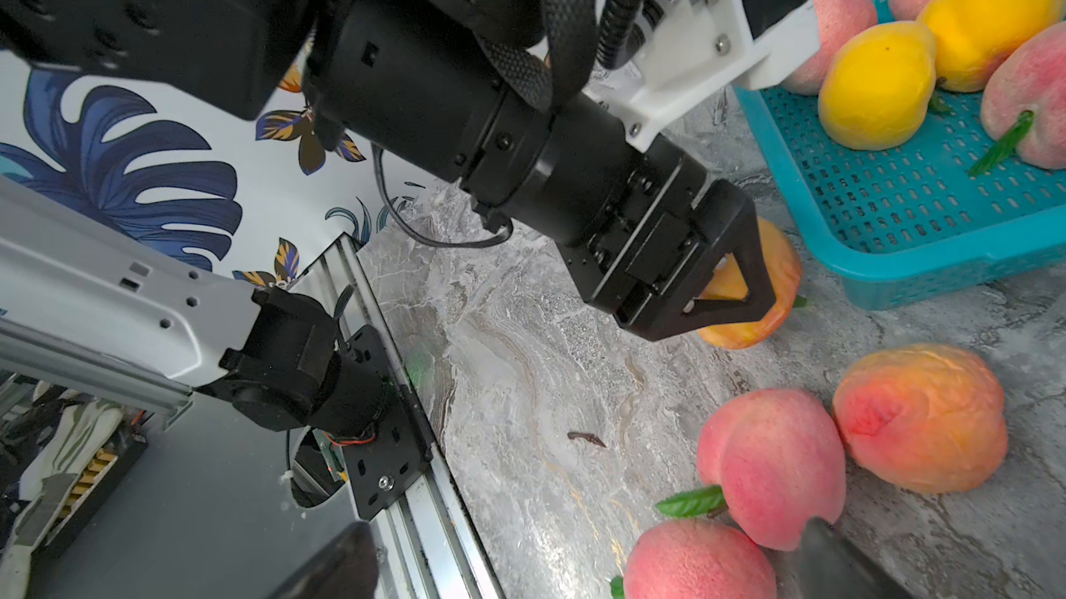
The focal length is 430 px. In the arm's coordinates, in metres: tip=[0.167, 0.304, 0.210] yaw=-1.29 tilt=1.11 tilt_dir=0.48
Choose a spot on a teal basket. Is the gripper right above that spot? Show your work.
Teal basket: at (1050, 220)
Where the gripper would land: (699, 586)
Gap right in the picture ≈ 0.170 m
Gap up in the picture ≈ 0.117 m
Picture right, in the arm's axes = (cos(yaw), sin(yaw)) = (cos(-1.29), sin(-1.29)) = (0.277, -0.961)
Picture up, in the arm's axes = (-sin(yaw), cos(yaw)) = (0.961, 0.277)
Move = gap right × picture right + gap up × picture up = 0.170 × (0.277, -0.961) + 0.117 × (0.961, 0.277) = (0.160, -0.131) m
Target = tip + move = (0.167, 0.304) + (0.160, -0.131) = (0.327, 0.173) m
Distance to move = √(0.160² + (-0.131)²) = 0.207 m
Lined up (within 0.02 m)? 0.207 ≥ 0.02, so no
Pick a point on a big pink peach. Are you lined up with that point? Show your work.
Big pink peach: at (769, 451)
Where the gripper would land: (699, 586)
Gap right in the picture ≈ 0.041 m
Gap up in the picture ≈ 0.049 m
Picture right, in the arm's axes = (cos(yaw), sin(yaw)) = (cos(-1.29), sin(-1.29)) = (0.277, -0.961)
Picture up, in the arm's axes = (-sin(yaw), cos(yaw)) = (0.961, 0.277)
Move = gap right × picture right + gap up × picture up = 0.041 × (0.277, -0.961) + 0.049 × (0.961, 0.277) = (0.058, -0.026) m
Target = tip + move = (0.167, 0.304) + (0.058, -0.026) = (0.225, 0.278) m
Distance to move = √(0.058² + (-0.026)²) = 0.064 m
Lined up (within 0.02 m)? 0.064 ≥ 0.02, so no
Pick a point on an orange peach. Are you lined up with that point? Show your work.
Orange peach: at (918, 403)
Where the gripper would land: (699, 586)
Gap right in the picture ≈ 0.110 m
Gap up in the picture ≈ 0.065 m
Picture right, in the arm's axes = (cos(yaw), sin(yaw)) = (cos(-1.29), sin(-1.29)) = (0.277, -0.961)
Picture up, in the arm's axes = (-sin(yaw), cos(yaw)) = (0.961, 0.277)
Move = gap right × picture right + gap up × picture up = 0.110 × (0.277, -0.961) + 0.065 × (0.961, 0.277) = (0.093, -0.088) m
Target = tip + move = (0.167, 0.304) + (0.093, -0.088) = (0.260, 0.216) m
Distance to move = √(0.093² + (-0.088)²) = 0.128 m
Lined up (within 0.02 m)? 0.128 ≥ 0.02, so no
